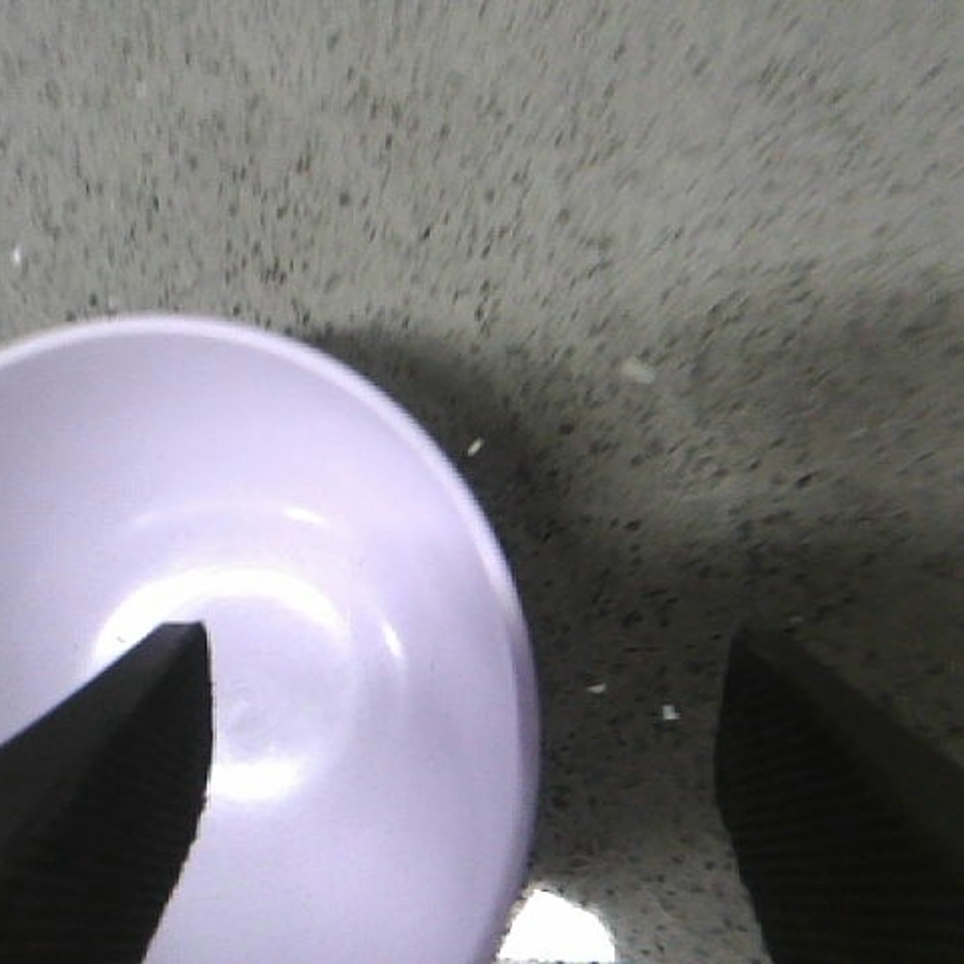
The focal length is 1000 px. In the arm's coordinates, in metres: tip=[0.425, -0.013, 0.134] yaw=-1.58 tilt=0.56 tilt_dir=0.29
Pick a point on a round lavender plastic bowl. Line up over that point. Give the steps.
Round lavender plastic bowl: at (123, 476)
Where the gripper would land: (498, 687)
Offset right in the image: about -0.077 m
Offset up in the image: about 0.035 m
Image right, in the arm's axes = (cos(yaw), sin(yaw)) = (cos(-1.58), sin(-1.58)) = (-0.009, -1.000)
Image up, in the arm's axes = (-sin(yaw), cos(yaw)) = (1.000, -0.009)
Move = offset right * image right + offset up * image up = -0.077 * (-0.009, -1.000) + 0.035 * (1.000, -0.009) = (0.036, 0.077) m
Goal = tip + move = (0.425, -0.013) + (0.036, 0.077) = (0.461, 0.064) m
Length of the move = sqrt(0.036^2 + 0.077^2) = 0.085 m
Already lined up (within 0.02 m)? 0.085 >= 0.02, so no
